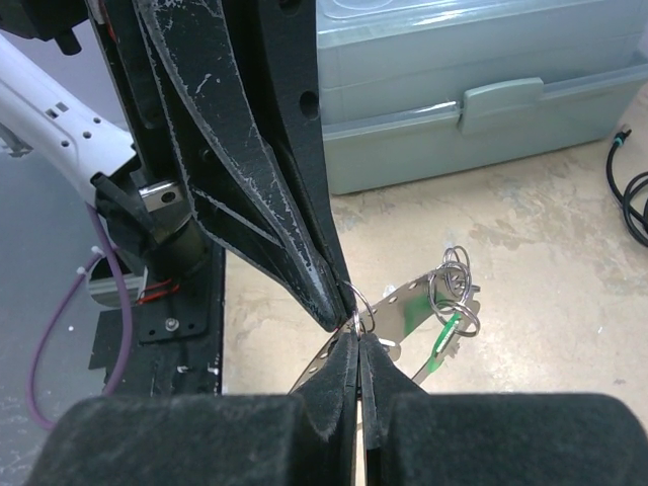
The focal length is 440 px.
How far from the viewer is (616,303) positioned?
1.396ft

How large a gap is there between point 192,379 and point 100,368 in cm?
9.3

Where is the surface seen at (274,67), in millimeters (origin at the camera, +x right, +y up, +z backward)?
(-15, 56, -142)

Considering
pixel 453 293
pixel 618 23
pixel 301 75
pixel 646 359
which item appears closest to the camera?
pixel 301 75

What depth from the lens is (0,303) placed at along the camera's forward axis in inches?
20.16

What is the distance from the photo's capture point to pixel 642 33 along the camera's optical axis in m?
0.457

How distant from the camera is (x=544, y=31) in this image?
1.421 feet

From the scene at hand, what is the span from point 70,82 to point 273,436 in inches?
29.46

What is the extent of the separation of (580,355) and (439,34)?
1.108 feet

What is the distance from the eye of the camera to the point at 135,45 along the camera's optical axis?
0.452 feet

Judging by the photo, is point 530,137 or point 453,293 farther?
point 530,137

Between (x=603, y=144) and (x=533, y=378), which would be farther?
(x=603, y=144)

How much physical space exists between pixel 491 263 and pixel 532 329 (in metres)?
0.086

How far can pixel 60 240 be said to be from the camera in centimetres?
56.0

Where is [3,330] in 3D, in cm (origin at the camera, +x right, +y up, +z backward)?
(-33.4, -9.2, -48.9)

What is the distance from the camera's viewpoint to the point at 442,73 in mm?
445

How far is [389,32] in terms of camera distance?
0.408m
